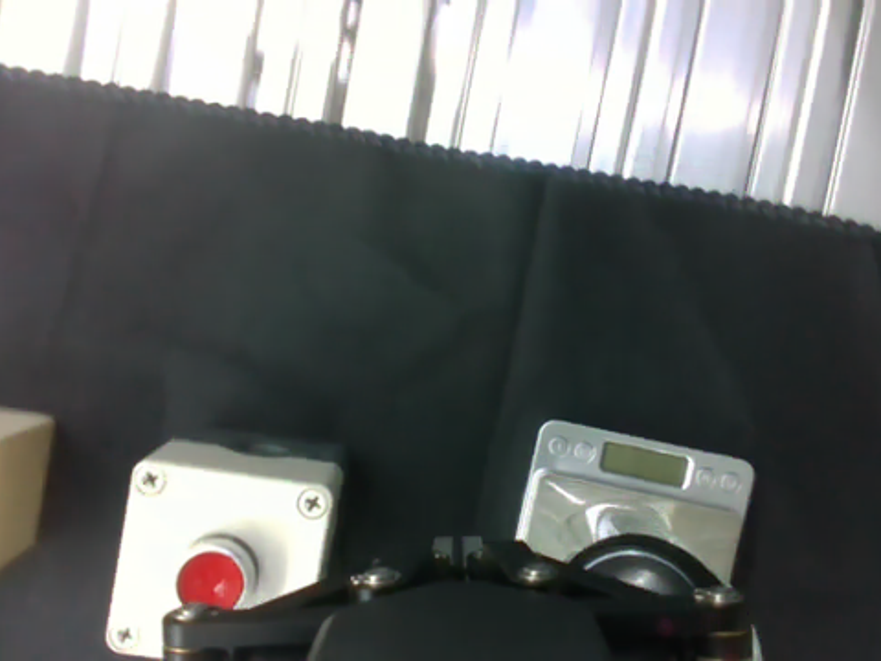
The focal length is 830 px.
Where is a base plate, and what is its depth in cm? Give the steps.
Position in the image: (634, 481)
Opposite edges: (526, 482), (742, 528)
Size in the image = sqrt((742 - 526)^2 + (528 - 482)^2) = 221 px
True size ≈ 10.5 cm
Distance from the camera = focal length * true size / size in the image = 830 * 10.5 / 221 = 39.4 cm
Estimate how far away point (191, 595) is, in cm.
29.6
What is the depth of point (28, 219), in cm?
37.9
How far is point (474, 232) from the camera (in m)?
0.39
